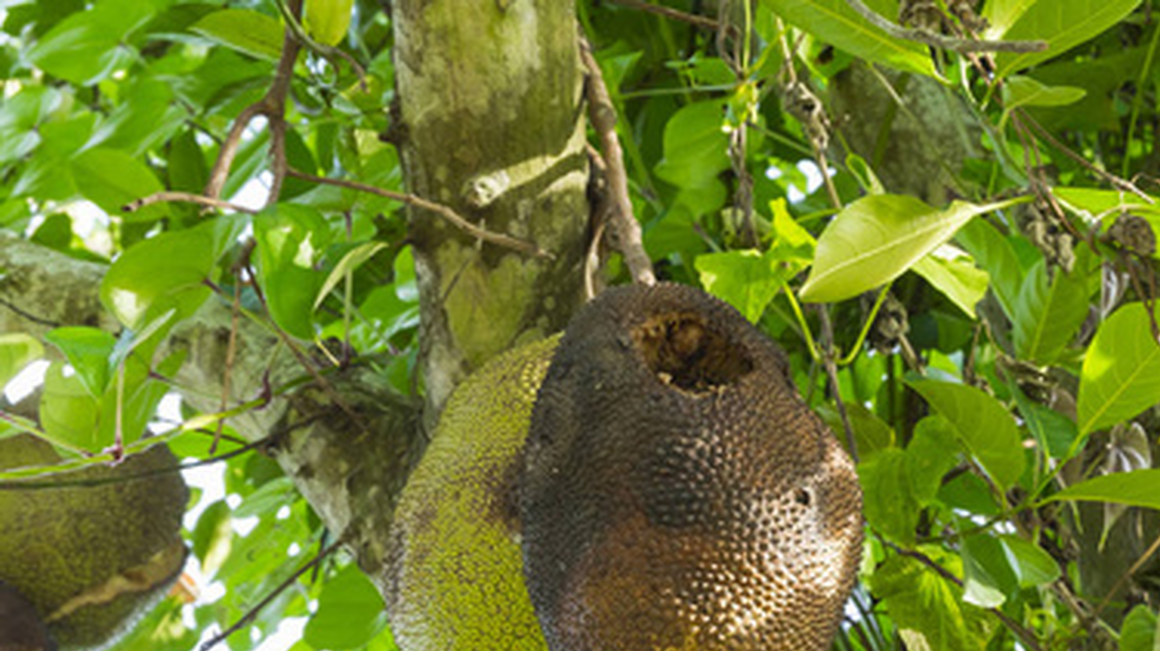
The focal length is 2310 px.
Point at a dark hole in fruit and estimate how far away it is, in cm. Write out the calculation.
Location: (689, 353)
Edge pixels: (637, 331), (745, 374)
Span in pixels = sqrt((745 - 637)^2 + (374 - 331)^2) = 116 px
Real span ≈ 8.9 cm
Depth = focal length * real span / span in pixels = 2310 * 8.9 / 116 = 177.2 cm
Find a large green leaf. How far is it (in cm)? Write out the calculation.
Location: (880, 242)
Edge pixels: (800, 291), (1010, 202)
Span in pixels = sqrt((1010 - 800)^2 + (291 - 202)^2) = 228 px
Real span ≈ 16.9 cm
Depth = focal length * real span / span in pixels = 2310 * 16.9 / 228 = 171.2 cm
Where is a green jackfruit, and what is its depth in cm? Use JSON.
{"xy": [683, 519], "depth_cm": 164.2}
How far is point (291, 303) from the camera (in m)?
2.014
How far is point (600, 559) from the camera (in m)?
1.657
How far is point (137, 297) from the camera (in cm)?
196.3
